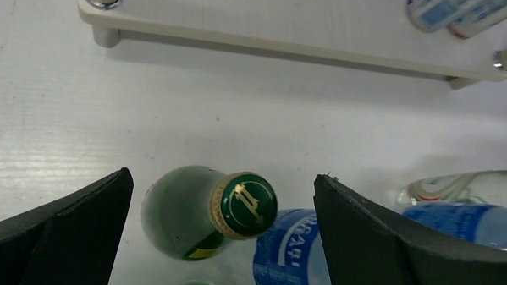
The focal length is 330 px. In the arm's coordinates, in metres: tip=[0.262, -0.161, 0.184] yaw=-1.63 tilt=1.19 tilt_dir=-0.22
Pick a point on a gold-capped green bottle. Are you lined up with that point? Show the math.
Gold-capped green bottle: pixel (176, 215)
Going straight down, the gripper lands at: (221, 180)
Offset right in the image: about -0.009 m
Offset up in the image: about -0.013 m
Image right, in the arm's axes = (cos(yaw), sin(yaw)) = (cos(-1.63), sin(-1.63)) = (-0.059, -0.998)
Image up, in the arm's axes = (-sin(yaw), cos(yaw)) = (0.998, -0.059)
Move = offset right * image right + offset up * image up = -0.009 * (-0.059, -0.998) + (-0.013) * (0.998, -0.059) = (-0.012, 0.010) m
New position = tip + move = (0.262, -0.161) + (-0.012, 0.010) = (0.250, -0.151) m
Distance to move = sqrt((-0.012)^2 + 0.010^2) = 0.016 m
Lined up (within 0.02 m)? 0.016 < 0.02, so yes
